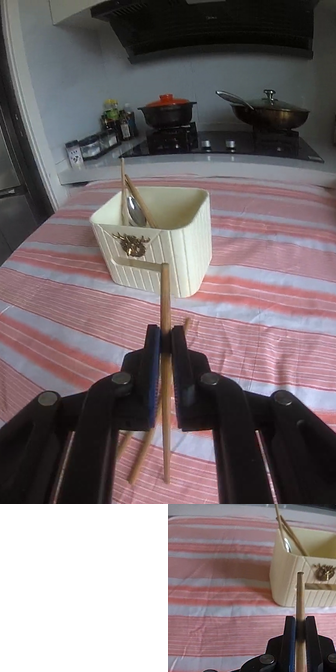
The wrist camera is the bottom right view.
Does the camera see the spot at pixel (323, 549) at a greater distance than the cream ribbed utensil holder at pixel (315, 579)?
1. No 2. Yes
2
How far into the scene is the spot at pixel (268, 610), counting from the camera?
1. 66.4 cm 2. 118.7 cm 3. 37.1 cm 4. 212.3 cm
3
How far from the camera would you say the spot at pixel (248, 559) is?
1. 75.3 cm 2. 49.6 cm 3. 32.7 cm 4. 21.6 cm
2
